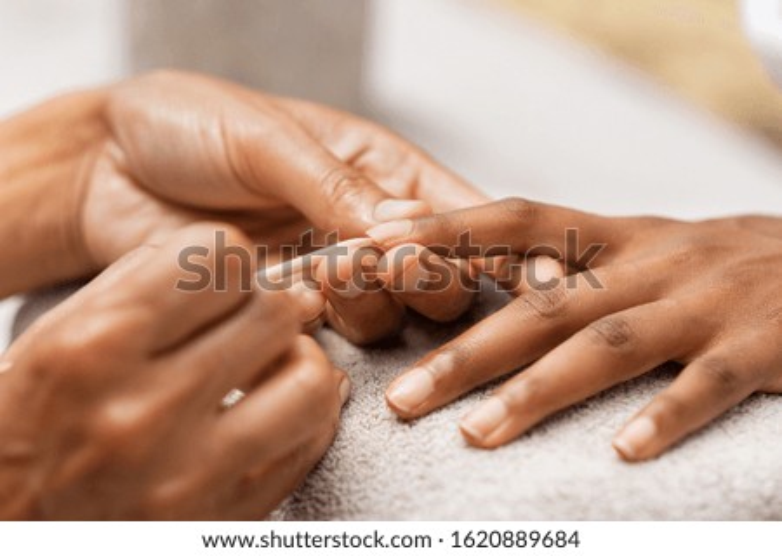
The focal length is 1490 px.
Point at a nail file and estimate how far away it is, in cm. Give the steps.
Pixel: (310, 259)
Opposite edges: (259, 278), (371, 238)
Apparent size = √((371 − 259)² + (278 − 238)²) = 119 px
Physical size ≈ 4.2 cm
Depth = focal length × physical size / apparent size = 1490 × 4.2 / 119 = 52.6 cm
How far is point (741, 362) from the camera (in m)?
0.528
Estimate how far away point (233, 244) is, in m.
0.452
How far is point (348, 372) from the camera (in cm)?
55.5
